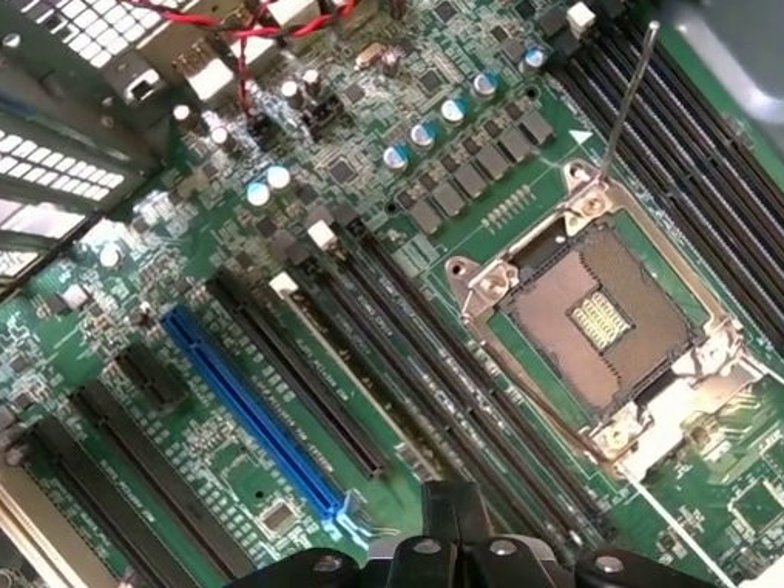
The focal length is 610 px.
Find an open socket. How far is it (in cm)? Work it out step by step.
Position in the image: (607, 321)
Edge pixels: (526, 233), (689, 425)
Size in pixels = sqrt((689 - 526)^2 + (425 - 233)^2) = 252 px
Actual size: about 8.9 cm
Depth = focal length * actual size / size in pixels = 610 * 8.9 / 252 = 21.5 cm
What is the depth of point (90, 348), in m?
0.217
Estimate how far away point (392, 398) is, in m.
0.219
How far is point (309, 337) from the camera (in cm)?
21.9
